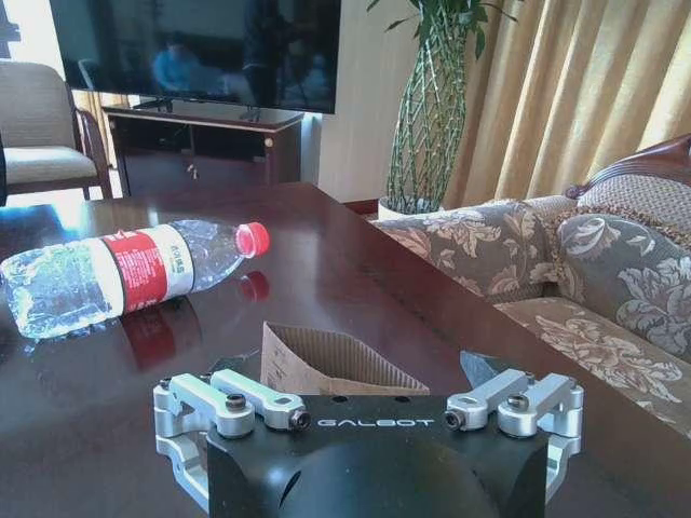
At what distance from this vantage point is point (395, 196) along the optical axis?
2.08 metres

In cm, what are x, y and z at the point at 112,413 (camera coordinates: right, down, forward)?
(-13.8, 9.2, 25.4)

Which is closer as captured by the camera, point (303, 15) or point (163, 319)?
point (163, 319)

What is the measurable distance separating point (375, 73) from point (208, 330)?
2.56m

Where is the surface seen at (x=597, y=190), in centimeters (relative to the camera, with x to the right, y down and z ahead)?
(83.9, -23.3, 137.1)

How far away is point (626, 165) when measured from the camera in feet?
4.37

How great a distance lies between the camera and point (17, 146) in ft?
7.41

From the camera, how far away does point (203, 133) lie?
2.34 m

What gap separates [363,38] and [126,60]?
1326 mm

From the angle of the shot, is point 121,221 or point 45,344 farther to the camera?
point 121,221

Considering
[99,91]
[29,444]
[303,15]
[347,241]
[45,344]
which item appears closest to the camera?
[29,444]

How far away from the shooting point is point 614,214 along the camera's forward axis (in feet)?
3.81

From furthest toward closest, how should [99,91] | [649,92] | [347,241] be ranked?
[99,91] > [649,92] > [347,241]

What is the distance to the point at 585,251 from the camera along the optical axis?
116.7 centimetres

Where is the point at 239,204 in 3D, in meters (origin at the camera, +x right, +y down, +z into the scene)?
(-0.142, -0.080, 0.591)

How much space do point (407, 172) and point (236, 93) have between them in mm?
1039

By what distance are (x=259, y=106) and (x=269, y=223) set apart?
1972mm

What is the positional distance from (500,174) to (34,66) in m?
2.58

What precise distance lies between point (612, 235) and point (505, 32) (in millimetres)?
1556

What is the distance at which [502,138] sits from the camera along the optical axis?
2351mm

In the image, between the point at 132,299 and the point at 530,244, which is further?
the point at 530,244

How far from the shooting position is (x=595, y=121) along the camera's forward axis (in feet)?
6.33

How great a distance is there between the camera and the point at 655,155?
1.27 m
